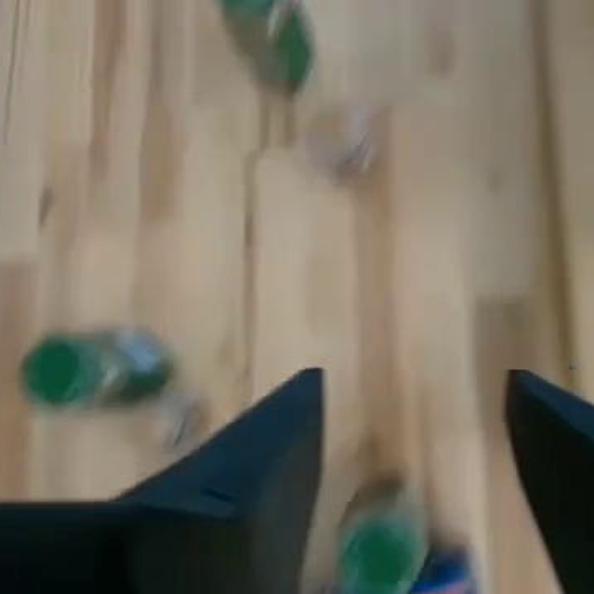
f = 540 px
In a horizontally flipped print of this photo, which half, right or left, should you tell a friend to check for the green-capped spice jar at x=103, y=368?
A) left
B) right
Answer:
B
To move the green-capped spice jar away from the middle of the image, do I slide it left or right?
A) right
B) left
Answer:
B
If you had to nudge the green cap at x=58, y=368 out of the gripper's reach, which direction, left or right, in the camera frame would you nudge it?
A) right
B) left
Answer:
B
